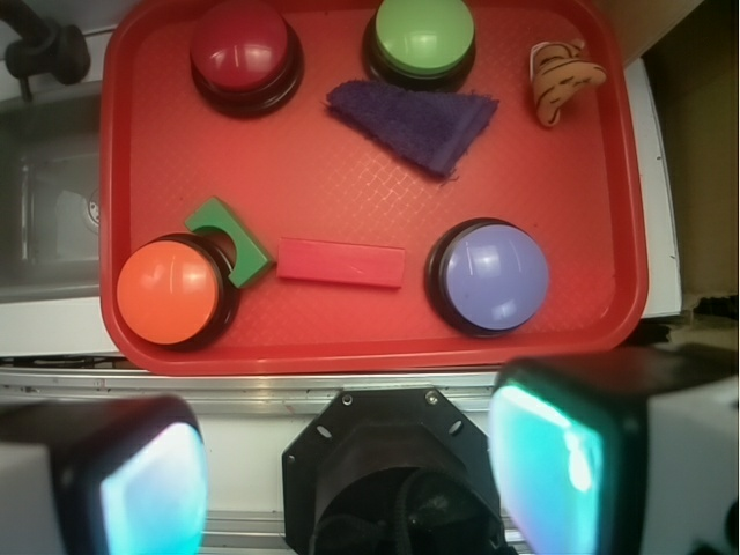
Prompt: What's the depth to the orange button seen at (169, 293)? I need it in cm. A rough figure will do.
Response: 25 cm

Prompt: How far from the camera would you say the spot at pixel (564, 197) is? I need it in cm. A rough figure will do.
Response: 29 cm

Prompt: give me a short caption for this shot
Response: Colored buttons and toys on a red tray

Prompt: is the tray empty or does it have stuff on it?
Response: It has several items on it.

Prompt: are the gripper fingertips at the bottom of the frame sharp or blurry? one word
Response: Blurry

Prompt: distance camera the spot at pixel (663, 119)
I need it in cm. A rough figure will do.
Response: 29 cm

